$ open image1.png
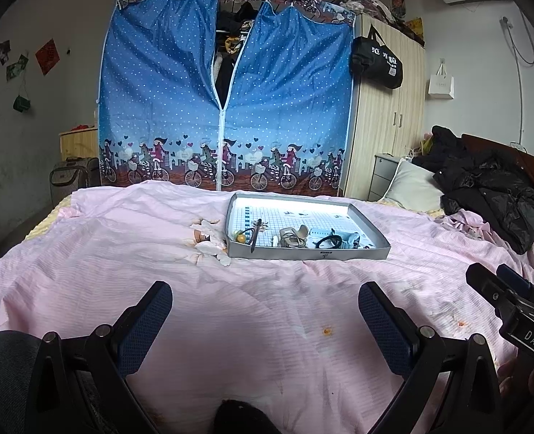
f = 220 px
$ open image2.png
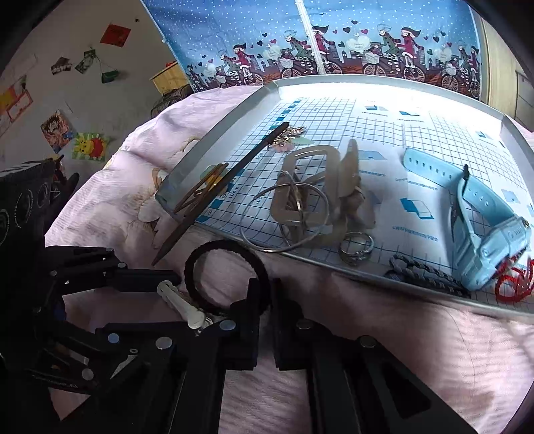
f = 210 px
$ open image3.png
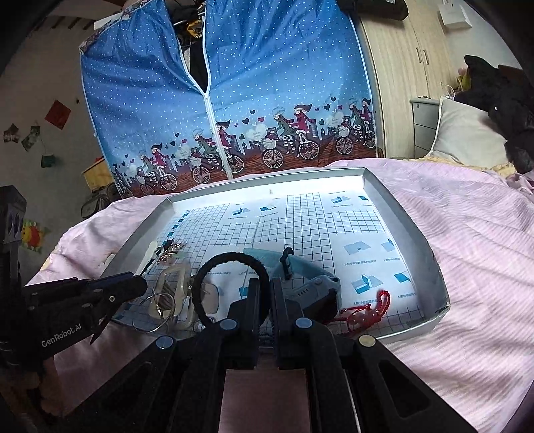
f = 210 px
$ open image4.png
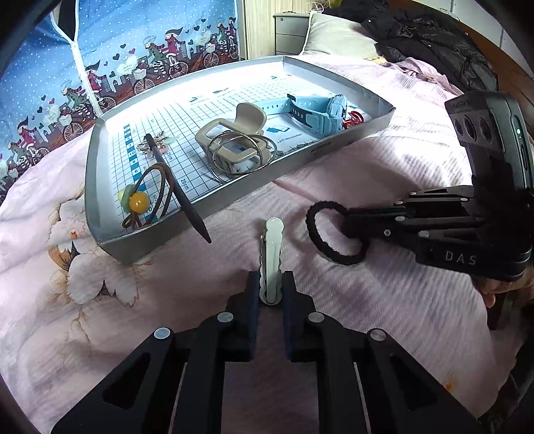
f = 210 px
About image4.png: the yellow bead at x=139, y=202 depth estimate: 5.3 in
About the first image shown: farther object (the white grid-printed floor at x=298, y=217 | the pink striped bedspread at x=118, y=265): The white grid-printed floor
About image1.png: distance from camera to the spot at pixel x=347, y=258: 16.4 in
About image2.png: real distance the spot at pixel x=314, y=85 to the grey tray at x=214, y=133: 6.3 in
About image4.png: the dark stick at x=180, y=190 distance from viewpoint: 4.4 in
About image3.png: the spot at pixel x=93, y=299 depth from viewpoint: 4.0 in
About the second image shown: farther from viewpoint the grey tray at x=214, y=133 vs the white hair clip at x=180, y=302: The grey tray
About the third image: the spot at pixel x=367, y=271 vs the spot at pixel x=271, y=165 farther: The spot at pixel x=271, y=165
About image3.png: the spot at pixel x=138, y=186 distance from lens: 39.5 in
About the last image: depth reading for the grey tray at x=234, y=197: 5.7 in
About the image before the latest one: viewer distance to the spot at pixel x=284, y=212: 10.8 in
